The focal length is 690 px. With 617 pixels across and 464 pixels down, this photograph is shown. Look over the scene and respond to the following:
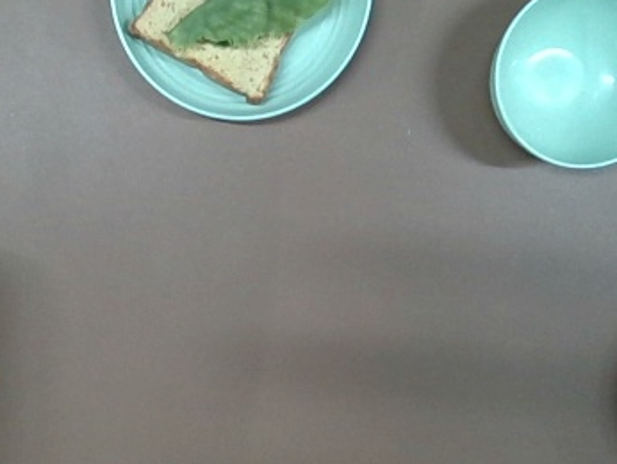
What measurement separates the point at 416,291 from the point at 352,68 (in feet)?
0.618

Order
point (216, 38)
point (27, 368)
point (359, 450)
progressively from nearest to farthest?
point (216, 38) < point (27, 368) < point (359, 450)

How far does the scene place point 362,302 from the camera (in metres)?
0.584

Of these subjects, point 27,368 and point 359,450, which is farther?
point 359,450

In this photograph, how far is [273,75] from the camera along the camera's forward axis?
54.2 centimetres

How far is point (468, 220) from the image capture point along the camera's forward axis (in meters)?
0.588

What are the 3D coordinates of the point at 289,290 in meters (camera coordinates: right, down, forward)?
(-0.017, 0.048, 0.576)

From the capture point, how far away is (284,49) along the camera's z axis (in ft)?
1.800

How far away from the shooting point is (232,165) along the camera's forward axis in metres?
0.560

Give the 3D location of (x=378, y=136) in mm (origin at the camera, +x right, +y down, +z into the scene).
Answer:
(54, -76, 573)

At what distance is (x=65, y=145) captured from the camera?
0.542 metres

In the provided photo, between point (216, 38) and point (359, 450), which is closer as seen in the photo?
point (216, 38)

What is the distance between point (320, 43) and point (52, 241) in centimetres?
26.7

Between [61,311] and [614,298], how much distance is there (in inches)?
18.10

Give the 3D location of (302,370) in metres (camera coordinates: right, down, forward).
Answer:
(-0.006, 0.117, 0.584)

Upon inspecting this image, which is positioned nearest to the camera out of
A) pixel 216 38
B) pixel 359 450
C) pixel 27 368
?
pixel 216 38

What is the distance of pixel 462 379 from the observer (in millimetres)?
601

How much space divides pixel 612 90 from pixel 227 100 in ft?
0.973

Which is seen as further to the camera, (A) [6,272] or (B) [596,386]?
(B) [596,386]

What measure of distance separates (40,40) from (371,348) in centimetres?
36.9

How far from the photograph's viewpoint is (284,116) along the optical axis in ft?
1.844

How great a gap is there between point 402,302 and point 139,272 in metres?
0.219

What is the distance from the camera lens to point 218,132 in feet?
1.825
